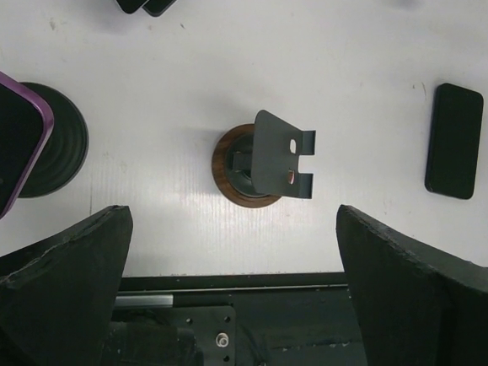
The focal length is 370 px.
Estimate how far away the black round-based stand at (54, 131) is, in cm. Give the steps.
Actual size ≈ 10.0 cm
Edge pixels: (53, 191), (55, 90)
Size in the image = √((55 - 53)² + (191 - 90)²) = 101 px
Distance = focal length × actual size / size in the image = 370 × 10.0 / 101 = 36.6 cm
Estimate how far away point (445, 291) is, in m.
0.071
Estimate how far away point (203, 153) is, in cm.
40.1
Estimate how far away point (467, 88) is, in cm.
49.4
